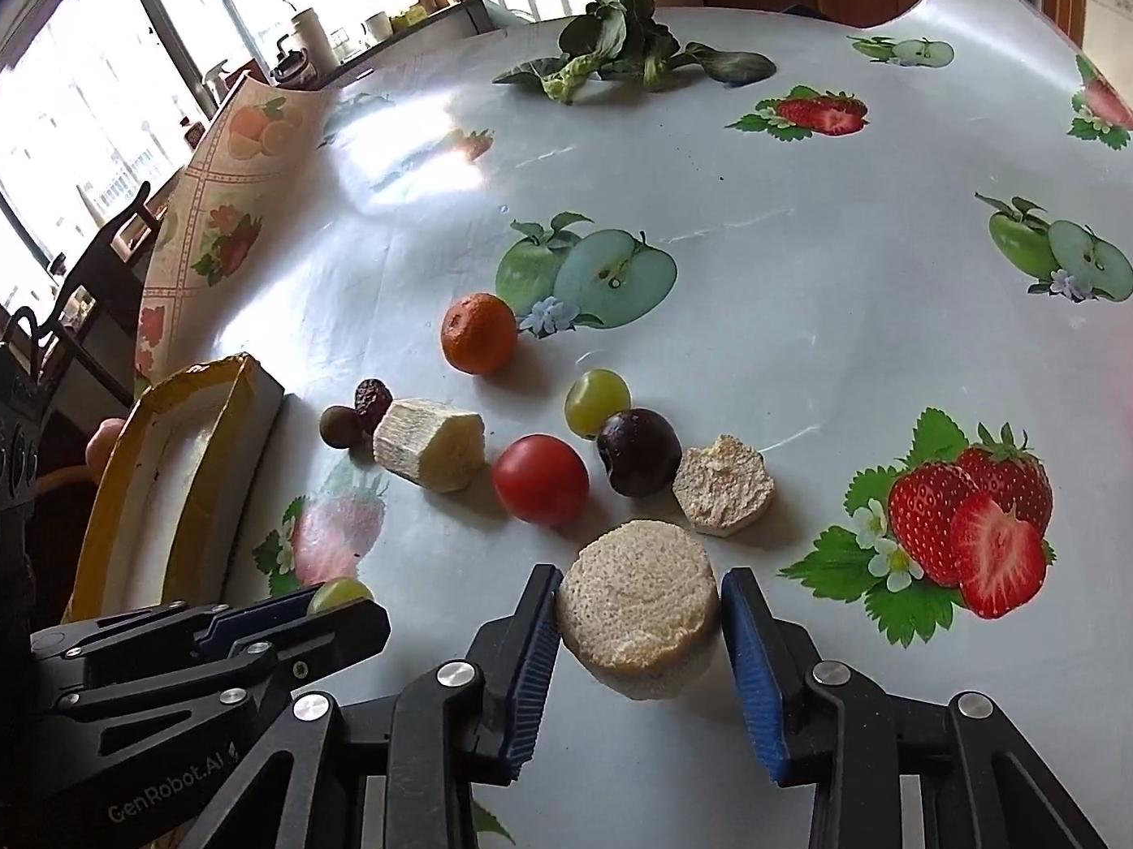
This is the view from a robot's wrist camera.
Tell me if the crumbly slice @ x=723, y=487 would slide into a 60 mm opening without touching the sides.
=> Yes
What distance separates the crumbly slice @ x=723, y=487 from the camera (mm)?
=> 146 mm
